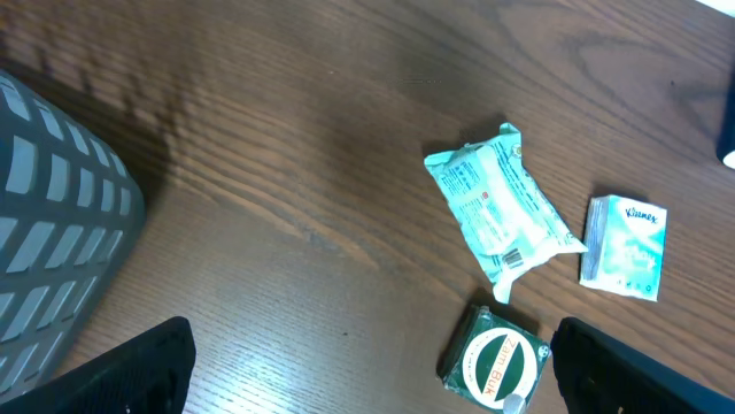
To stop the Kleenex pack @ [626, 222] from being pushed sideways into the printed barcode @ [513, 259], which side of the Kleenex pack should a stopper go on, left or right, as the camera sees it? left
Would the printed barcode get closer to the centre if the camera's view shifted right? yes
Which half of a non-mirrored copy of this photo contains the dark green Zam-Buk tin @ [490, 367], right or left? right
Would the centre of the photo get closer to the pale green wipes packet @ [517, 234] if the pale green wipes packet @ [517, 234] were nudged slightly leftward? yes
